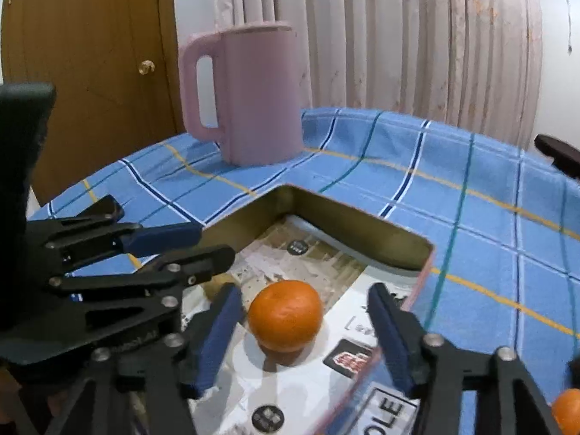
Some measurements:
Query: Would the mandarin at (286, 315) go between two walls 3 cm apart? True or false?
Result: false
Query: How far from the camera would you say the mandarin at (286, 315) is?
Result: 13.7 cm
